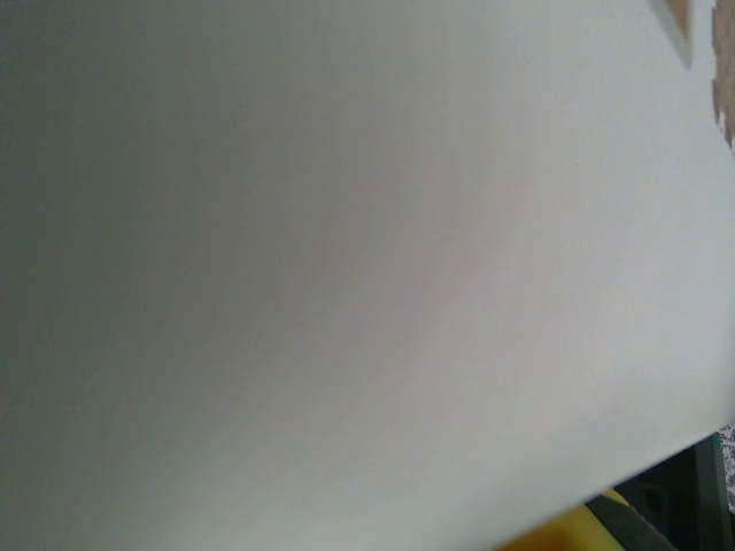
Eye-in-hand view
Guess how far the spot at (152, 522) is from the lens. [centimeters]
3.2 centimeters
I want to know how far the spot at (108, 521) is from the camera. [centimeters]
3.2 centimeters
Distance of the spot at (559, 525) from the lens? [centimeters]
5.8 centimeters
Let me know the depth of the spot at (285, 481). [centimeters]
3.7 centimeters
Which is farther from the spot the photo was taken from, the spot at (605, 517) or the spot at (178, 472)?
The spot at (605, 517)
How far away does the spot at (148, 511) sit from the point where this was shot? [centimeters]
3.2 centimeters
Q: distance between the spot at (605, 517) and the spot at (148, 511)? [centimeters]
5.6 centimeters
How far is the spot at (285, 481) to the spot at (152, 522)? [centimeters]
1.0 centimeters
